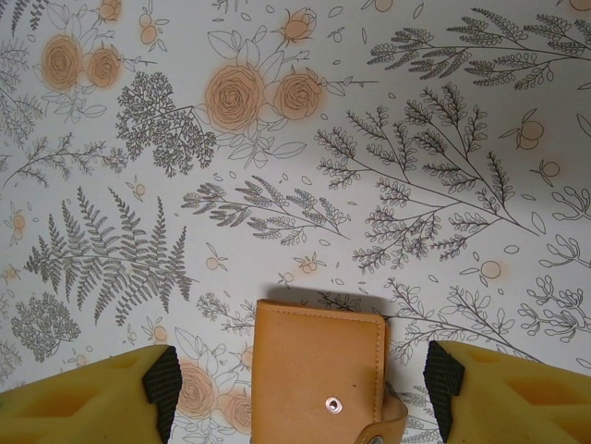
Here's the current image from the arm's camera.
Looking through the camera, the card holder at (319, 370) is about 0.197 m away.
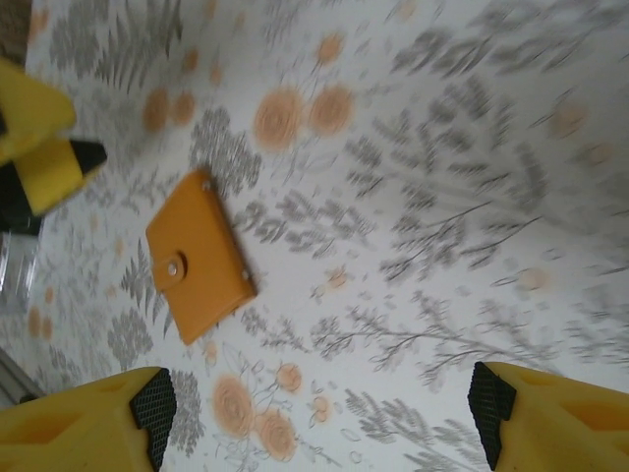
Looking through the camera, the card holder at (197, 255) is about 0.269 m away.
